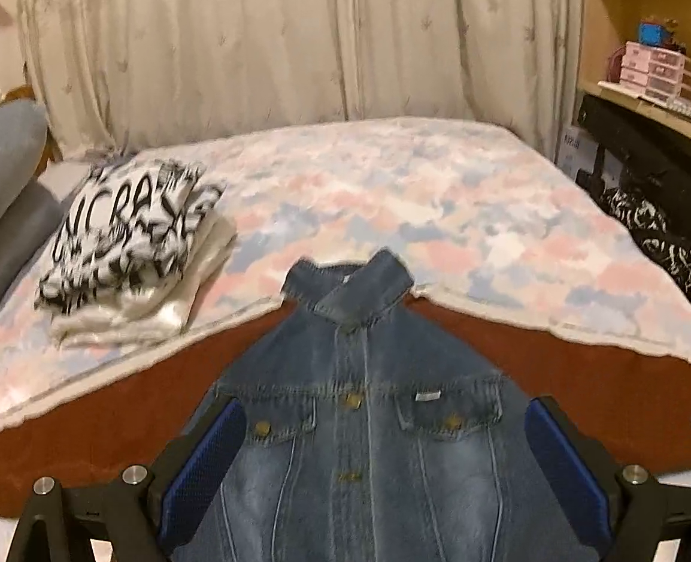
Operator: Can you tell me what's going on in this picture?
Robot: A denim jacket with rust-brown sleeves is spread out in front of two gripper fingers, with folded fabric lying behind it and curtains at the back.
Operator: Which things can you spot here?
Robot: Jacket, folded fabrics, patterned sheet, curtains, grey cushions, small pink drawers, gripper fingers
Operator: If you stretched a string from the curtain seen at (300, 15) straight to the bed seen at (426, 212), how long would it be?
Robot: 1.05 metres
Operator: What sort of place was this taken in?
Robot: It looks like a bedroom, with a bed covered in a pastel patterned sheet.
